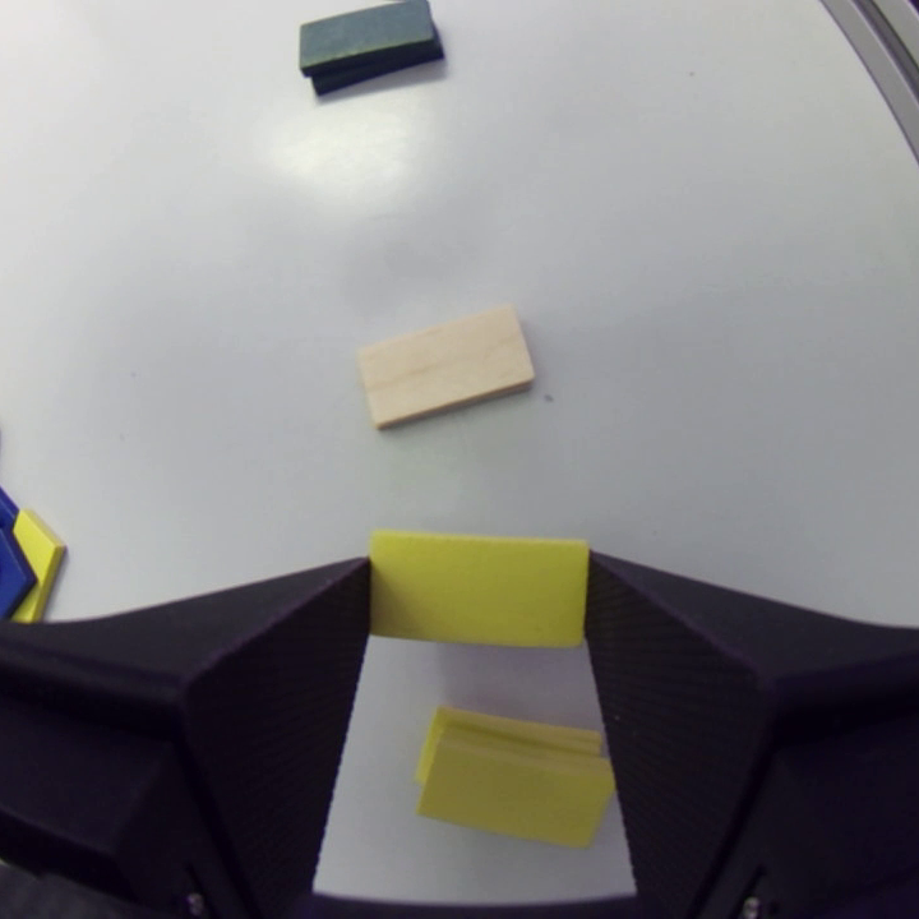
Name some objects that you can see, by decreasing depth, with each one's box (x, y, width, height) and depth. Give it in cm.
dark green block: [300, 0, 140, 77], 14.7 cm
light wooden block: [359, 306, 176, 123], 13.5 cm

